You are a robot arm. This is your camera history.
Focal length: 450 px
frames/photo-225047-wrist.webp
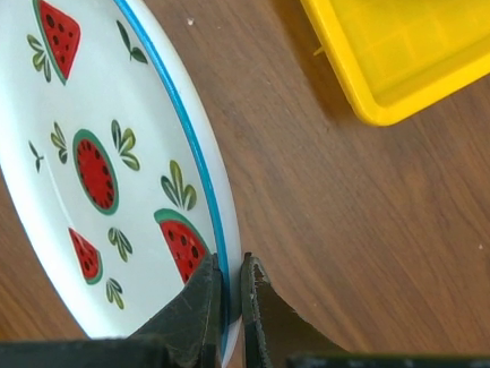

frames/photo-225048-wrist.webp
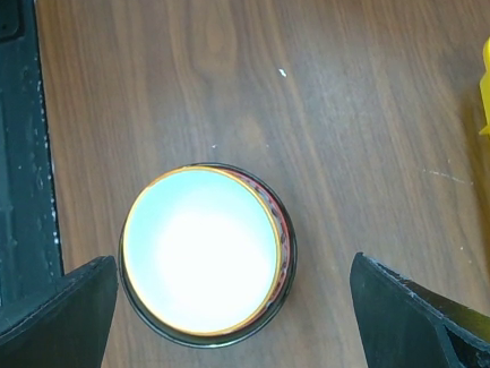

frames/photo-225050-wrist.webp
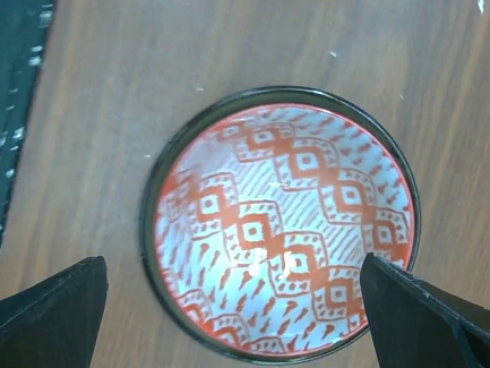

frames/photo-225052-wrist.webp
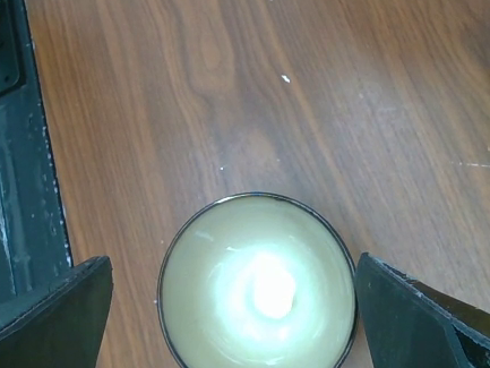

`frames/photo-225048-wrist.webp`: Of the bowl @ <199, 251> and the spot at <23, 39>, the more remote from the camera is the spot at <23, 39>.
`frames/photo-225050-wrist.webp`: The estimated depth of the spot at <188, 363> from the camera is 0.276 m.
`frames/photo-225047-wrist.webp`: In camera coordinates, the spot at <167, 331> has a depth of 0.082 m.
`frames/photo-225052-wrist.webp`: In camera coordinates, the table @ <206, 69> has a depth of 0.388 m.
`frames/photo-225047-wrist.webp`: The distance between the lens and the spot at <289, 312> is 0.093 m.
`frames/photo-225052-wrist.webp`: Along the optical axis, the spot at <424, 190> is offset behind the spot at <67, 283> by 0.205 m.
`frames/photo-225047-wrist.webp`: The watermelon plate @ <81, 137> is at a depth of 0.202 m.
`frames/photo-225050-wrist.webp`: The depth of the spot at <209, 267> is 0.234 m.
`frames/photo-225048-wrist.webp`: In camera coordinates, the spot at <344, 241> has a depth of 0.362 m.
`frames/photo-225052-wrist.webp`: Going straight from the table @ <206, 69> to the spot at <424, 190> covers 0.203 m.
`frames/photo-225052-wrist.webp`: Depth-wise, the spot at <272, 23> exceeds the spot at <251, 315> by 0.082 m.
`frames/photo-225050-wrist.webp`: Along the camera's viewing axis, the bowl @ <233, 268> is 0.242 m out.
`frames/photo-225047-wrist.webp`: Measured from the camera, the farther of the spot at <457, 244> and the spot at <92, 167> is the spot at <457, 244>.
